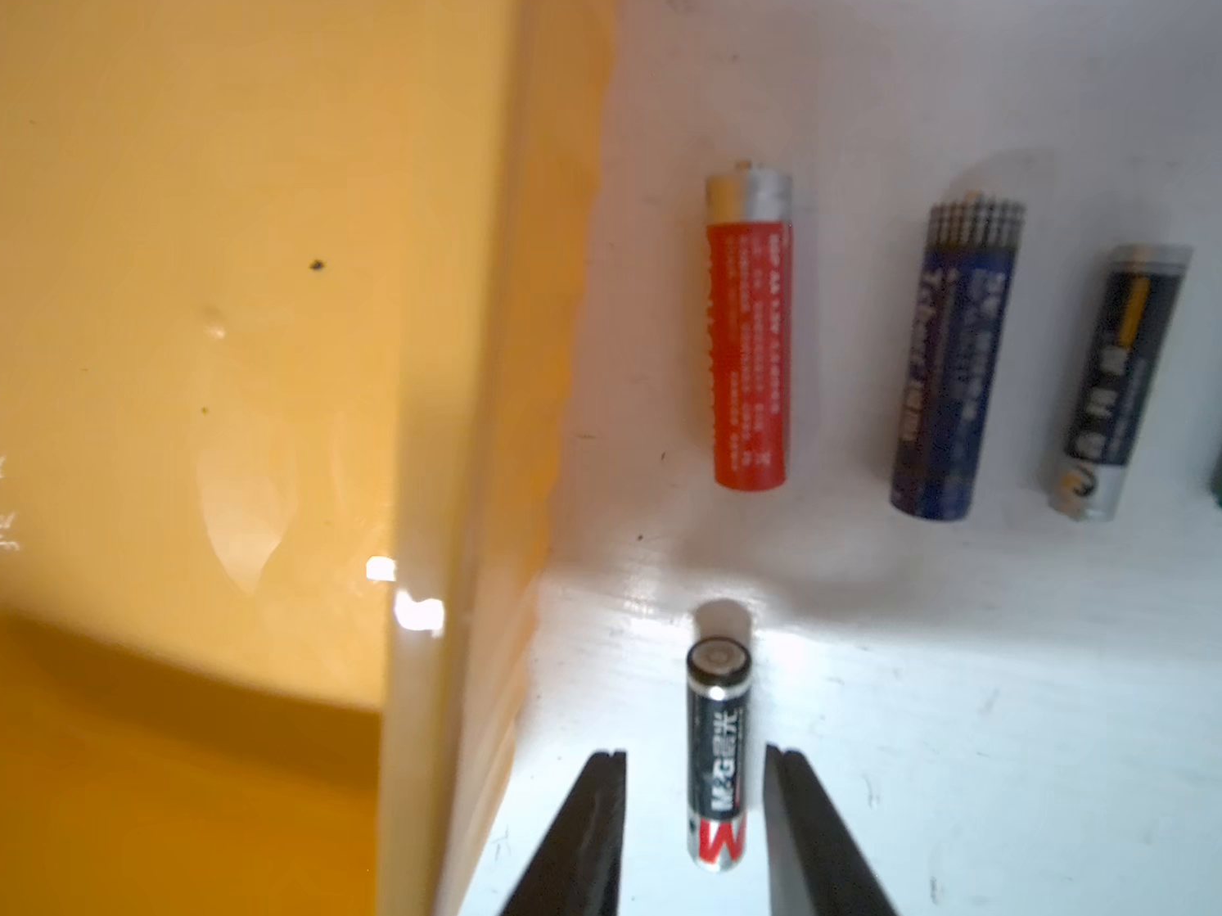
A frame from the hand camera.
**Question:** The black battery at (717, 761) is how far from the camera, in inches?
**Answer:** 4.4in.

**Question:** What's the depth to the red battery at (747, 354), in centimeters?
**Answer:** 8.8cm.

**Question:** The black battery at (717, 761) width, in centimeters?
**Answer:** 1.2cm.

